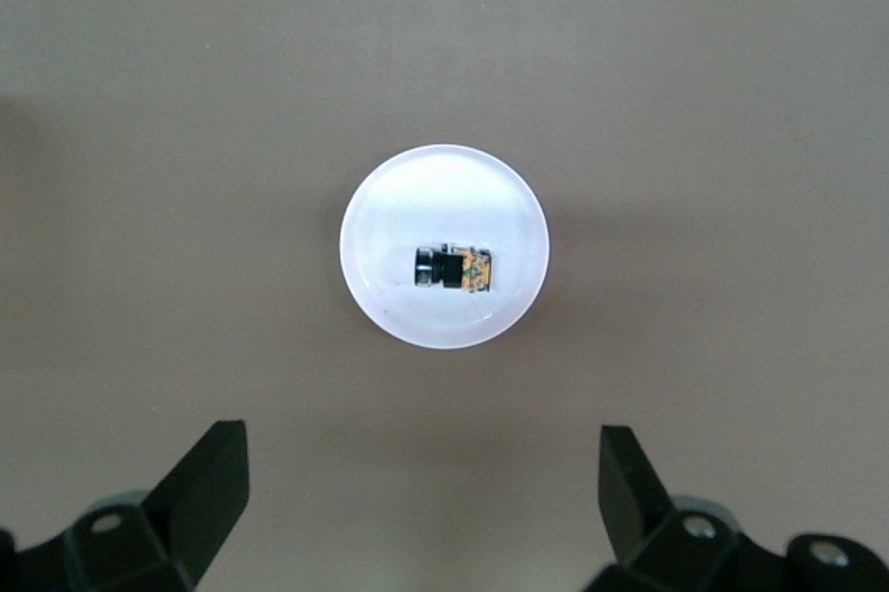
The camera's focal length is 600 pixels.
Query: Forward gap along the tool axis between gripper tips and the switch at [451, 264]?
Result: 14.2 inches in the pointing direction.
Query: Along the tool's pointing axis, how far past the tip is the plate at [432, 195]?
Result: About 15.1 inches, forward only.
Query: I'm the arm. In my wrist camera, how far is the plate at [432, 195] above or below where I'm pointing?
Result: Move 1.6 inches up.
